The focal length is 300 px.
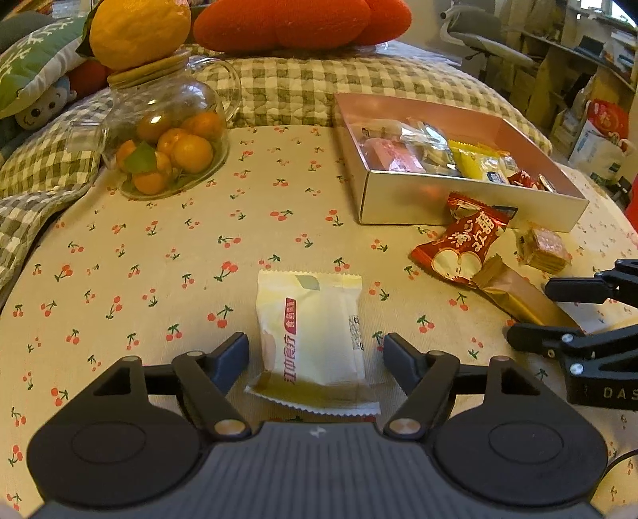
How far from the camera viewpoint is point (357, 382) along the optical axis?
130mm

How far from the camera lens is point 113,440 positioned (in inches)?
1.81

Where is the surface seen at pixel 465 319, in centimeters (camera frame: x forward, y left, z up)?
(16.9, -9.5, -3.1)

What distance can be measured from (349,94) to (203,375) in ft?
1.127

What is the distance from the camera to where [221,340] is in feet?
0.527

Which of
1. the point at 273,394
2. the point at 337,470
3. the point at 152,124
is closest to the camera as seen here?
the point at 337,470

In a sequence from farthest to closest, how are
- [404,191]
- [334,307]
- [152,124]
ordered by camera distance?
[152,124] → [404,191] → [334,307]

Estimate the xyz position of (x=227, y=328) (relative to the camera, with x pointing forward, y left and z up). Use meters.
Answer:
(0.166, 0.052, -0.034)

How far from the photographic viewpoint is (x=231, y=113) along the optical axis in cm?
31.5

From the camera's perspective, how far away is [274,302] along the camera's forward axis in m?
0.153

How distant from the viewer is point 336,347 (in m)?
0.139

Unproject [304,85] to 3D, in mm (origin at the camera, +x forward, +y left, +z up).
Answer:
(319, 14, 231)

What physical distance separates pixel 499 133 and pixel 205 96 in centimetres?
39.0

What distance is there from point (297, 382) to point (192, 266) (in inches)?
4.61

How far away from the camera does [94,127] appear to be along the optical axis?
19.7 cm

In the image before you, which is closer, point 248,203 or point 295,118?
point 248,203

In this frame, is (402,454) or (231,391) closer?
(402,454)

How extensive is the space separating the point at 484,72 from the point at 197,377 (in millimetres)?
2185

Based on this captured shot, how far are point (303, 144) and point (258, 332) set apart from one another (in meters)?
0.224

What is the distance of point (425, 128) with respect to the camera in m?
0.298

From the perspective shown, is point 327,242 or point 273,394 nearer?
point 273,394

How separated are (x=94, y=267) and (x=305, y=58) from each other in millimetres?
369

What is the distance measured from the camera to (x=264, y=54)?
35.0cm
